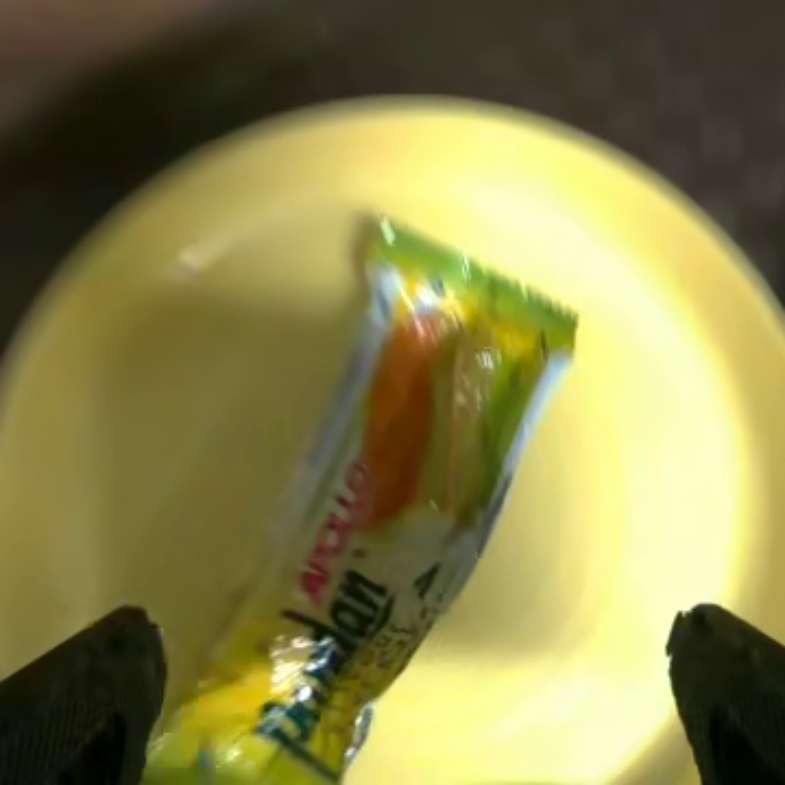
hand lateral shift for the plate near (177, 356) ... 0.06m left.
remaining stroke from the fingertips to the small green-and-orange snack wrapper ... 0.08m.
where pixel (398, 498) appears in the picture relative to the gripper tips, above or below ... Above.
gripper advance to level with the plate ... 0.09m.
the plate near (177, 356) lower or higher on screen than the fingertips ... Higher.
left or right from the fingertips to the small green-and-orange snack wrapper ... Right.
